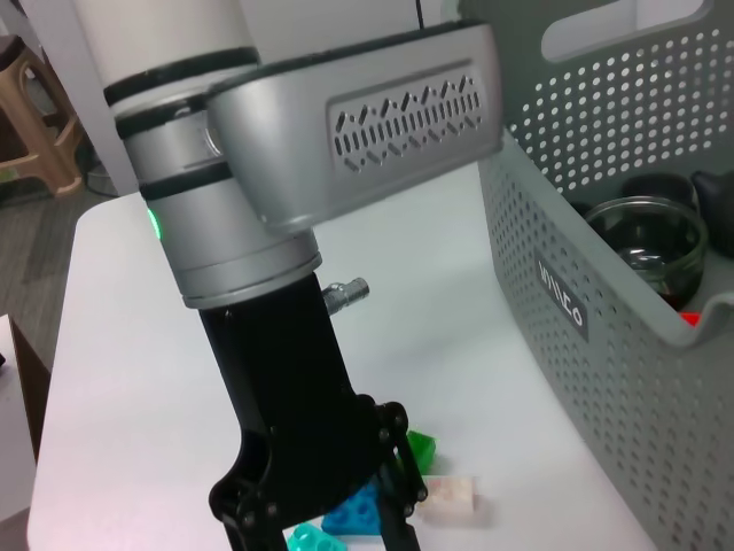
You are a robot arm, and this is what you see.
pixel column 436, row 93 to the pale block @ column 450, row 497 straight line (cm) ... 22.3
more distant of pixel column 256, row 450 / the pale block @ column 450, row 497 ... pale block @ column 450, row 497
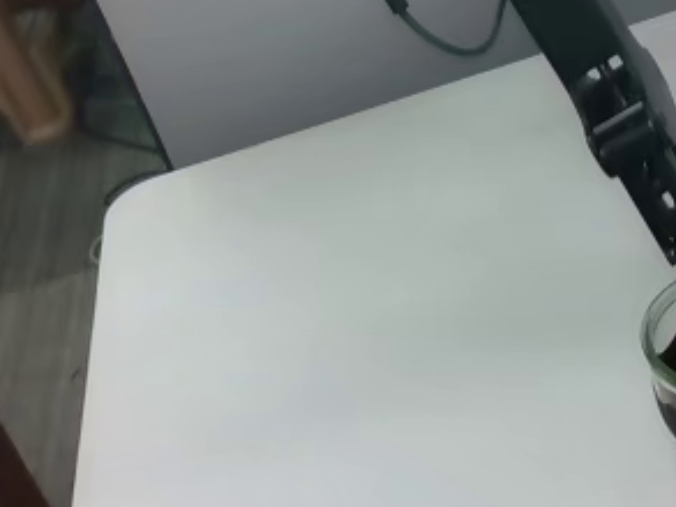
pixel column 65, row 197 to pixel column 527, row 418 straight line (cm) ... 183.8
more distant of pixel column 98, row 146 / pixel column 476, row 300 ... pixel column 98, row 146
